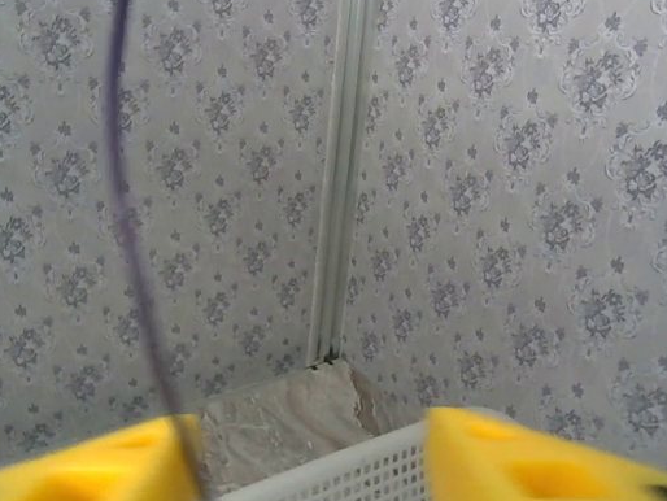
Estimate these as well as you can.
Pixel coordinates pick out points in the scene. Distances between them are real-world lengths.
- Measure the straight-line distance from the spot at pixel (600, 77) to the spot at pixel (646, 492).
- About 45.5cm
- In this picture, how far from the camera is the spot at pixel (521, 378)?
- About 54.3cm
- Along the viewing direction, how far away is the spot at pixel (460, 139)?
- About 56.4cm
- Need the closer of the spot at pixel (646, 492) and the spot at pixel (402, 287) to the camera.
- The spot at pixel (646, 492)
